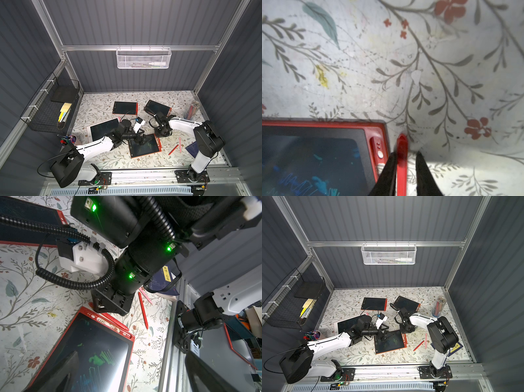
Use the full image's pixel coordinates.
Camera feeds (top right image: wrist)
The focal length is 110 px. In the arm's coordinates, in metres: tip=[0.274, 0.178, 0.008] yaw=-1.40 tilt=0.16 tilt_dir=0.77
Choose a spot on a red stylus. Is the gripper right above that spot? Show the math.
Red stylus: pixel (402, 149)
Where the gripper would land: (407, 158)
Gap right in the picture ≈ -0.004 m
Gap up in the picture ≈ 0.011 m
Picture right, in the arm's axes = (cos(yaw), sin(yaw)) = (cos(-1.40), sin(-1.40)) = (0.170, -0.985)
Picture up, in the arm's axes = (-sin(yaw), cos(yaw)) = (0.985, 0.170)
Move = gap right * picture right + gap up * picture up = -0.004 * (0.170, -0.985) + 0.011 * (0.985, 0.170) = (0.010, 0.006) m
Goal = tip + move = (0.274, 0.178) + (0.010, 0.006) = (0.284, 0.184) m
Distance to move = sqrt(0.010^2 + 0.006^2) = 0.012 m
Lined up (within 0.02 m)? 0.012 < 0.02, so yes
